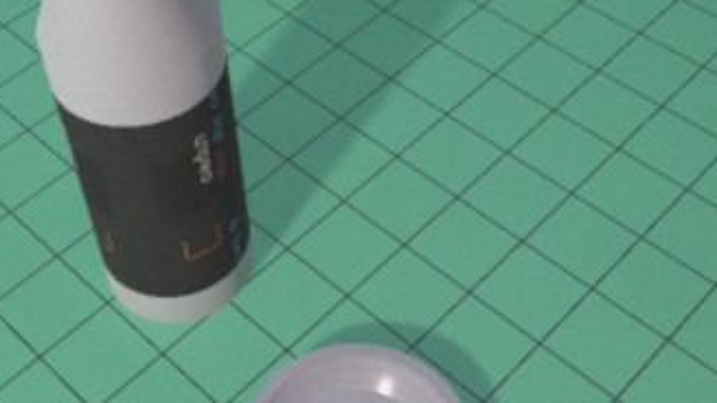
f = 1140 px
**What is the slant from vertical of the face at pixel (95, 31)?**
22°.

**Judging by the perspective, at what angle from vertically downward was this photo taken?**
38°.

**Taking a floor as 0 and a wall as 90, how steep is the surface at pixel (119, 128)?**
89°.

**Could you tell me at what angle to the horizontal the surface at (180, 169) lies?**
90°.

